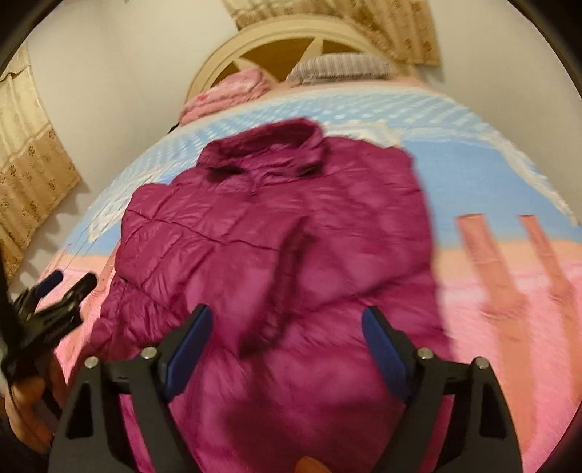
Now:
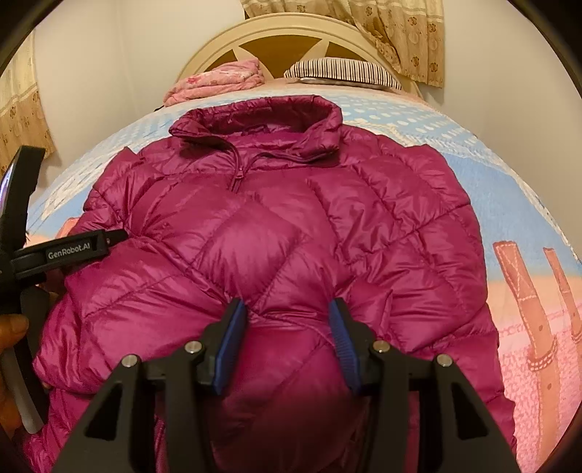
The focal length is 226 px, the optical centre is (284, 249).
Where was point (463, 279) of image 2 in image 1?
[406, 246]
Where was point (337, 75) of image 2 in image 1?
[336, 72]
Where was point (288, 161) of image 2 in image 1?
[287, 177]
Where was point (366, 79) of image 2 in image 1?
[363, 72]
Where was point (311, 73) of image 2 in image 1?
[311, 73]
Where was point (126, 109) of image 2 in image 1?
[142, 131]
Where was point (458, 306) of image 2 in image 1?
[398, 265]
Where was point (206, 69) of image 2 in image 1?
[212, 84]
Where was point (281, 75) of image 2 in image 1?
[284, 79]
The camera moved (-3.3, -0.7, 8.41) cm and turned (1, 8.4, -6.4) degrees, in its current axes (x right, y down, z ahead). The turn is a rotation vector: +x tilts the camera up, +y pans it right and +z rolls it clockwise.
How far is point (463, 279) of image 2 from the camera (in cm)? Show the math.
In image 1: (406, 246)
Lens distortion: too large to triangulate
Depth ≈ 10.5 cm
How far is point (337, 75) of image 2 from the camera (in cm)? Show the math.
In image 1: (336, 72)
Lens distortion: too large to triangulate
Depth ≈ 89.0 cm
